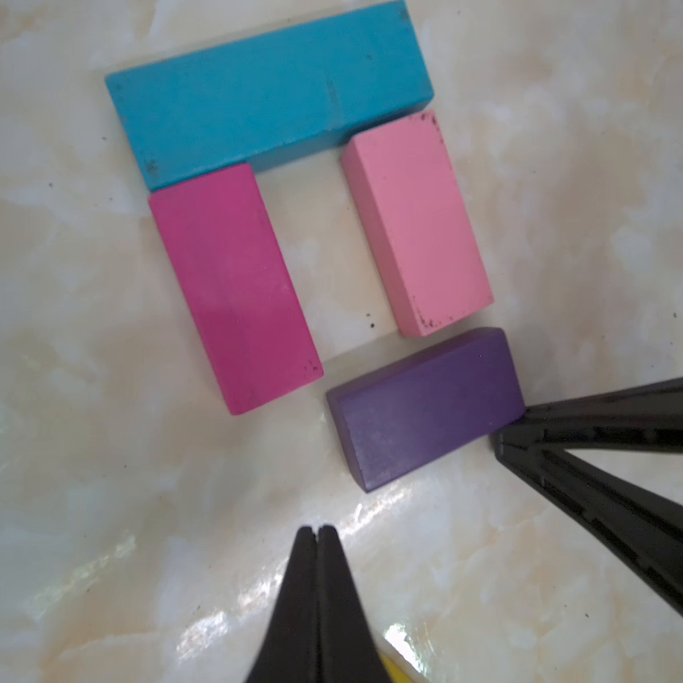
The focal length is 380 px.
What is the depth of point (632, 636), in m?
0.16
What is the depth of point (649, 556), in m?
0.10
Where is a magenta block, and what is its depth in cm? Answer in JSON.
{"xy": [237, 288], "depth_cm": 10.5}
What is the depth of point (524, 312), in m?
0.14
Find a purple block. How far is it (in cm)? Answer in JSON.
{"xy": [426, 408], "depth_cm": 11.9}
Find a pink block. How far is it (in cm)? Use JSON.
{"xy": [417, 221], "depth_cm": 11.6}
